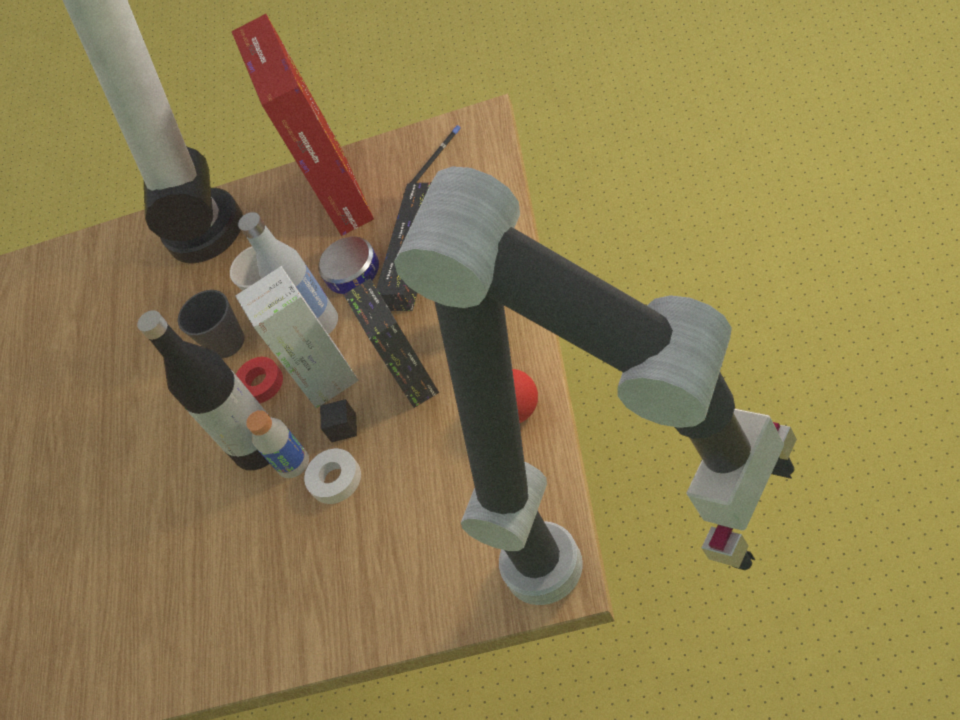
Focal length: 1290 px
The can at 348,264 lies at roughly 1.9 meters from the camera.
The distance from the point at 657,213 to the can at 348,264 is 1.0 meters.
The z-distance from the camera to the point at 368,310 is 1.6 meters.
